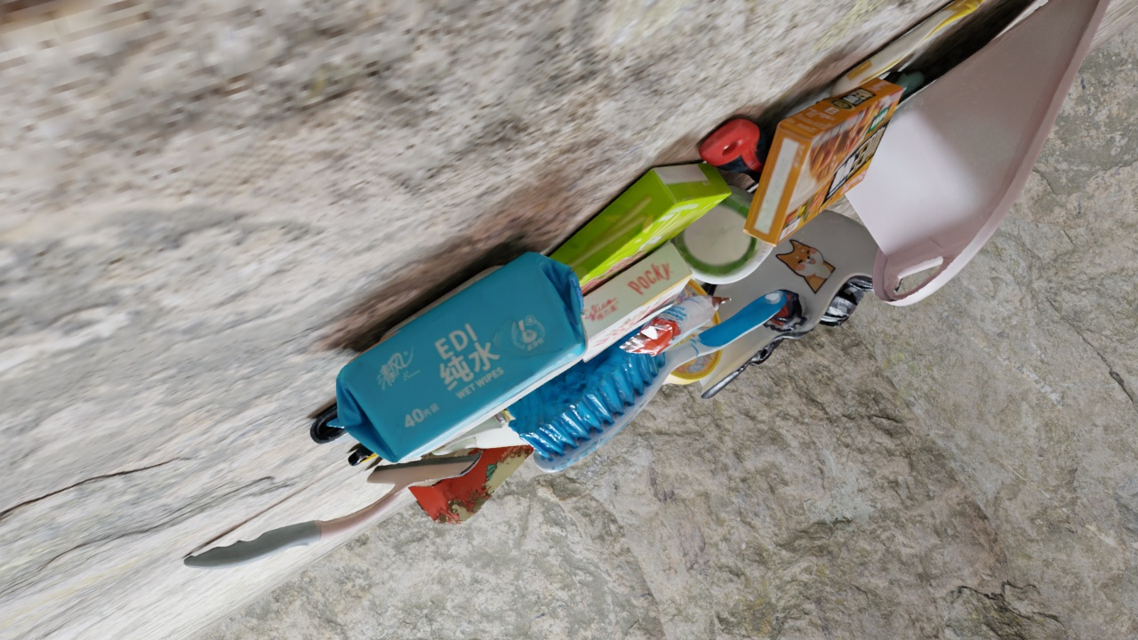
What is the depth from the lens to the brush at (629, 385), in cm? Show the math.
Edges: (533, 456), (788, 291)
True size across the line of sight: about 26.9 cm
Size in the image = sqrt((788 - 533)^2 + (456 - 291)^2) = 304 px
Focal length: about 820 px
Distance = focal length * true size / size in the image = 820 * 26.9 / 304 = 72.6 cm
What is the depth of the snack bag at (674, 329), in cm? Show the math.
Edges: (632, 352), (715, 296)
True size across the line of sight: about 7.6 cm
Size in the image = sqrt((715 - 632)^2 + (352 - 296)^2) = 100 px
Distance = focal length * true size / size in the image = 820 * 7.6 / 100 = 62.3 cm
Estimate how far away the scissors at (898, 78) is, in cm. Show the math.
Edges: (744, 173), (915, 70)
True size across the line of sight: about 16.7 cm
Size in the image = sqrt((915 - 744)^2 + (173 - 70)^2) = 200 px
Distance = focal length * true size / size in the image = 820 * 16.7 / 200 = 68.5 cm
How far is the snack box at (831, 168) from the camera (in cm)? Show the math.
Edges: (849, 91), (777, 244)
True size across the line of sight: about 11.2 cm
Size in the image = sqrt((849 - 777)^2 + (244 - 91)^2) = 169 px
Distance = focal length * true size / size in the image = 820 * 11.2 / 169 = 54.3 cm
